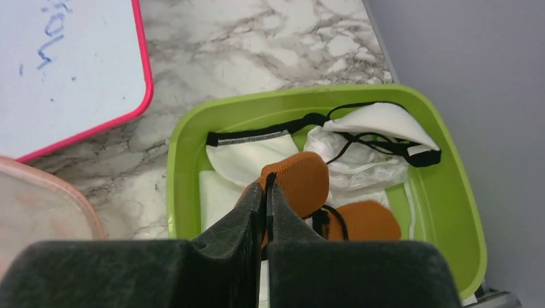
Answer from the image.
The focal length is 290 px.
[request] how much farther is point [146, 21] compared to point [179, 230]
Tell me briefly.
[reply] The depth of point [146, 21] exceeds that of point [179, 230] by 0.157 metres.
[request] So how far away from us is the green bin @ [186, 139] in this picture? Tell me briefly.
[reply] From the viewpoint of this photo, the green bin @ [186, 139] is 0.351 metres away.
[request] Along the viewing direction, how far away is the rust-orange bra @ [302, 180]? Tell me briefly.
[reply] The distance from the camera to the rust-orange bra @ [302, 180] is 0.163 metres.
